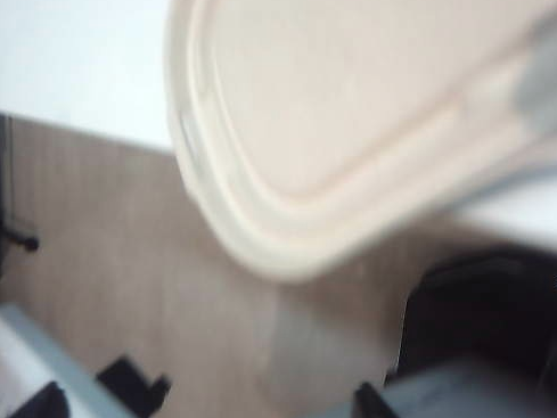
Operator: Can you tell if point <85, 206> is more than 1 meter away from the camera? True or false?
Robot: True
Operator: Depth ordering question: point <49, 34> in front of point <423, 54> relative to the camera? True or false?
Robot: False
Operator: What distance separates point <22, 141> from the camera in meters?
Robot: The camera depth at point <22, 141> is 2.11 meters.
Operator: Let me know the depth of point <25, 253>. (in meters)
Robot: From the lens, point <25, 253> is about 2.20 meters away.
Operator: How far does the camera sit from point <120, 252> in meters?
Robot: In camera coordinates, point <120, 252> has a depth of 1.61 meters.
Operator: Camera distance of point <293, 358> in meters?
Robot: The distance between the lens and point <293, 358> is 1.11 meters.
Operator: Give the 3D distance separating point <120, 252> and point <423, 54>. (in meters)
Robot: Measured in 3D, the distance from point <120, 252> to point <423, 54> is 1.58 meters.
